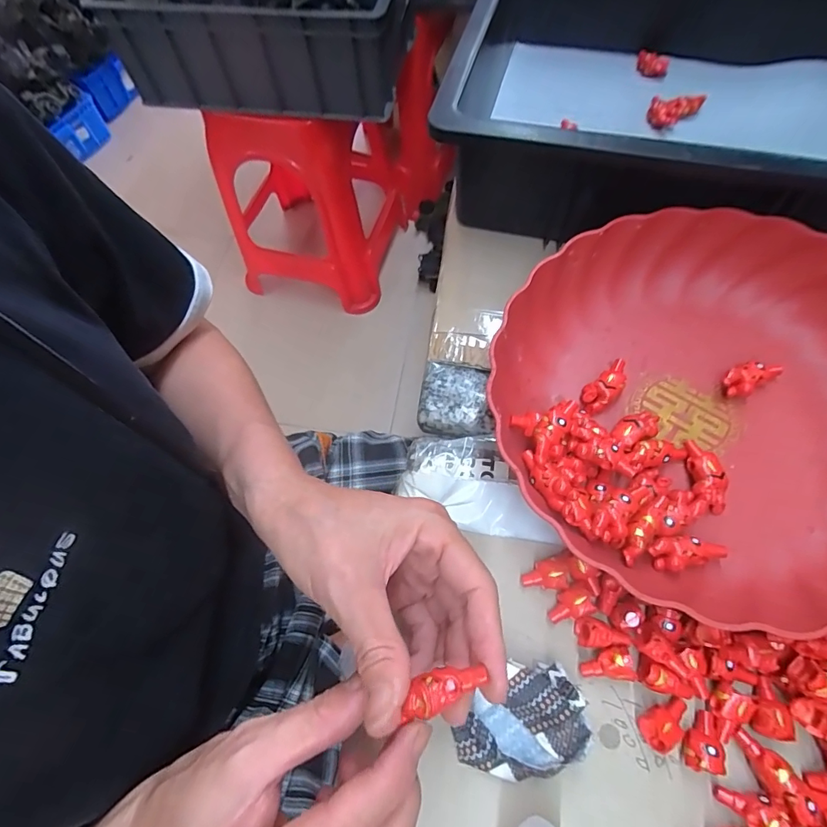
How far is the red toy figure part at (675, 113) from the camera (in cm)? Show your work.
Opposite edges: (646, 112), (699, 110)
Real size ~ 4.8 cm
Apparent size = sqrt((699 - 646)**2 + (112 - 110)**2) = 53 px
Focal length ~ 460 px
Distance from the camera = focal length * real size / apparent size = 460 * 4.8 / 53 = 41.7 cm
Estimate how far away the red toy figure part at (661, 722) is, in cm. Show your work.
Opposite edges: (665, 701), (665, 755)
Real size ~ 2.6 cm
Apparent size = 755 - 701 = 54 px
Distance from the camera = focal length * real size / apparent size = 460 * 2.6 / 54 = 22.1 cm
